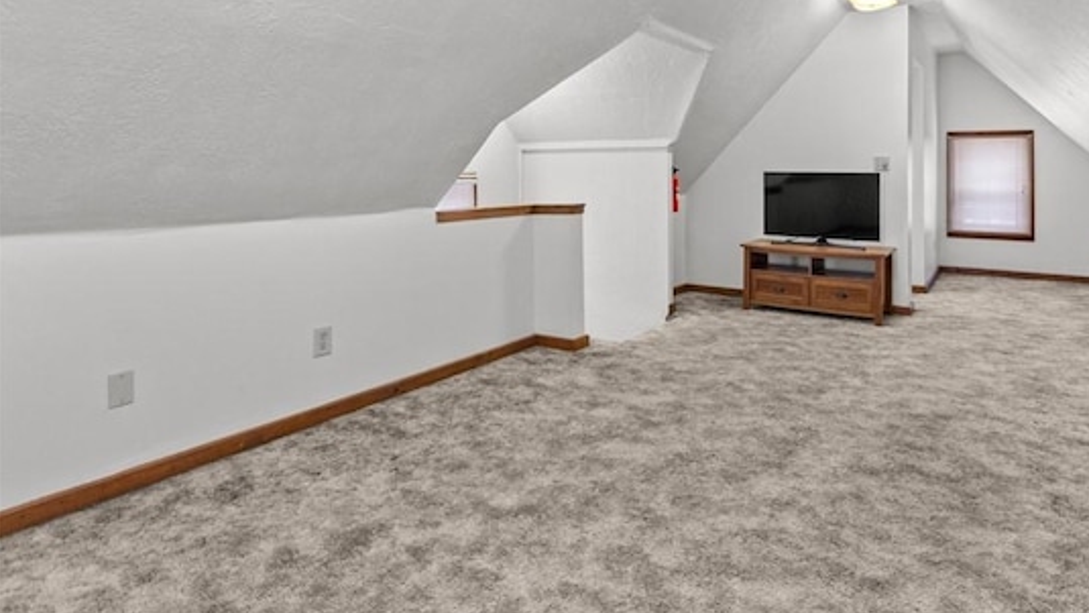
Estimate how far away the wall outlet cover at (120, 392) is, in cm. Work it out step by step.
Edges: (120, 371), (120, 408)
True size ≈ 14.3 cm
Size in the image = 408 − 371 = 37 px
Focal length ≈ 700 px
Depth = focal length × true size ÷ size in the image = 700 × 14.3 ÷ 37 = 270.5 cm
